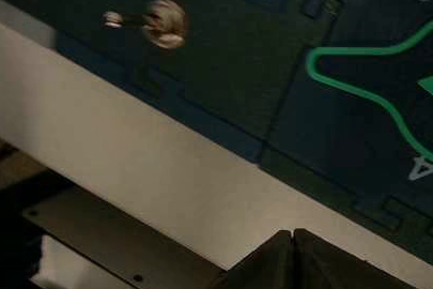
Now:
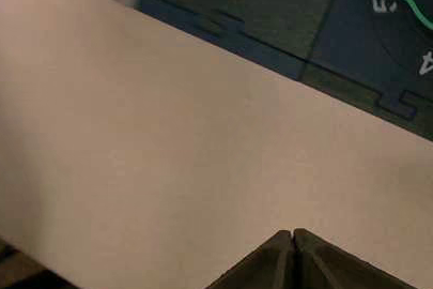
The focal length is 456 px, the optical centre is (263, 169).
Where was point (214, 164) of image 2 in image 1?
hidden
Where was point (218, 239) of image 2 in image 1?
hidden
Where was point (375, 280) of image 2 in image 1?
on the gripper
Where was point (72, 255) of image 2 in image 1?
[67, 148]
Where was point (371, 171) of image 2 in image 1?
out of view
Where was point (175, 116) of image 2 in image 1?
out of view
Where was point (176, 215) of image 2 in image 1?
hidden
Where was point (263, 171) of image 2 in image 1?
hidden
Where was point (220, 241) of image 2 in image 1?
hidden
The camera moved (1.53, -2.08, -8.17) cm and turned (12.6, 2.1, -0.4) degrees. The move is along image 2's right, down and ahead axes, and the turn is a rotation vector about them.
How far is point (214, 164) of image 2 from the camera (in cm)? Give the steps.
In image 1: hidden, so can't triangulate
Depth ~ 33.4 cm
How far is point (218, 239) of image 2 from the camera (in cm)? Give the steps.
In image 1: hidden, so can't triangulate
Depth ~ 34.2 cm
